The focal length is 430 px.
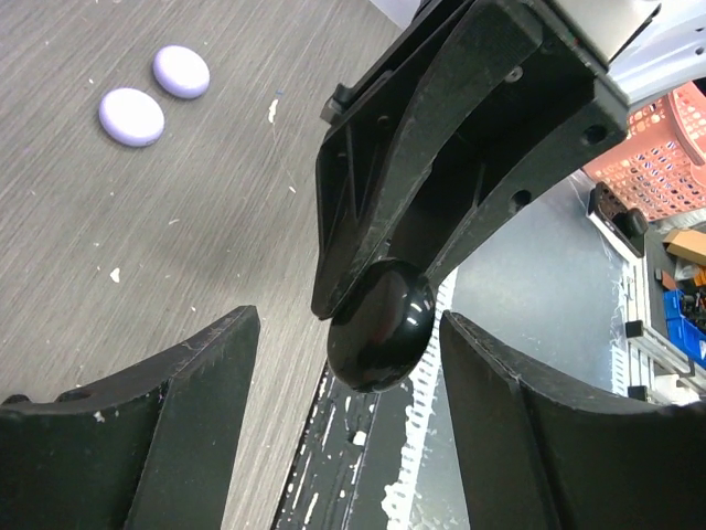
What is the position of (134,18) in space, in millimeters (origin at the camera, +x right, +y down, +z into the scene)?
(-205, -232, 400)

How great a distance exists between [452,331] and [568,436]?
0.218 feet

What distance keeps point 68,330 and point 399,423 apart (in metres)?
0.295

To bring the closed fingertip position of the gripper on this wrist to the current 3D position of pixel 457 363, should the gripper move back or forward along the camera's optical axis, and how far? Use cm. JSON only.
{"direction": "back", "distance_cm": 2.6}

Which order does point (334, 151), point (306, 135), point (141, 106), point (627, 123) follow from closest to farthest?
point (627, 123)
point (334, 151)
point (141, 106)
point (306, 135)

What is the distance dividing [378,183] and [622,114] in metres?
0.085

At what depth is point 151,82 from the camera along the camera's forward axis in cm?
39.0

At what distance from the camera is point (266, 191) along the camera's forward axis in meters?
0.423

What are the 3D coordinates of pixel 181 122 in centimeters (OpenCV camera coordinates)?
(-15.8, -13.3, 39.5)

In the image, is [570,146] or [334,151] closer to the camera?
[570,146]

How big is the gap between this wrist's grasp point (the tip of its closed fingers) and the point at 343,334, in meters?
0.007

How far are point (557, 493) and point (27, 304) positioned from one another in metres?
0.340

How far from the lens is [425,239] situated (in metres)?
0.178

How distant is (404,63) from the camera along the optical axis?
5.89 inches

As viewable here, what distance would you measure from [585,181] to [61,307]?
32.85 inches

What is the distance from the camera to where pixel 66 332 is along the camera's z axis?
29.9cm

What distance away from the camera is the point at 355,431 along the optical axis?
0.397m

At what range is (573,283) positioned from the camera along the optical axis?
0.674 meters

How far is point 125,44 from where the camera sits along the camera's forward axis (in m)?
0.387

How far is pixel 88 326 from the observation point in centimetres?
30.8

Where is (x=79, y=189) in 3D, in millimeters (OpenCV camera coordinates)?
(-212, -60, 332)

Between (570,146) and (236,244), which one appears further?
(236,244)

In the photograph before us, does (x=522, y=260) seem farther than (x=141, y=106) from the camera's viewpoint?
Yes

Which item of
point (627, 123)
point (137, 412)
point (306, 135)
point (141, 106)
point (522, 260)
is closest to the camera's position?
point (137, 412)

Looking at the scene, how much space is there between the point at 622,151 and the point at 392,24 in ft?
1.509

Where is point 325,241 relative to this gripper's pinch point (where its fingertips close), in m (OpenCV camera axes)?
(-0.009, -0.027, 0.029)

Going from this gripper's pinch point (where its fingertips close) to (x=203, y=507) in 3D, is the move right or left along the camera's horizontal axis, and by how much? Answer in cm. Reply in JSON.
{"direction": "left", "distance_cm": 3.1}
